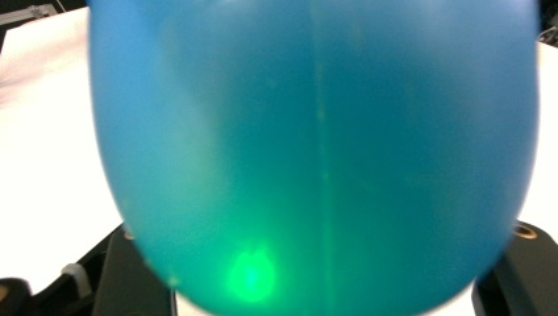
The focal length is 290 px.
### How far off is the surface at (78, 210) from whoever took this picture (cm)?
About 20.9 centimetres.

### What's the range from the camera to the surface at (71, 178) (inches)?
About 9.1 inches.

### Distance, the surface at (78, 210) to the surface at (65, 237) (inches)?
About 0.9 inches.

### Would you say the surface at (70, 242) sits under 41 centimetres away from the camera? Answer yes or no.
Yes.

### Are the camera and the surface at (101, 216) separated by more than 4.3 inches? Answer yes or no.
Yes.

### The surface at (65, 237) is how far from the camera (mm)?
About 194 millimetres.

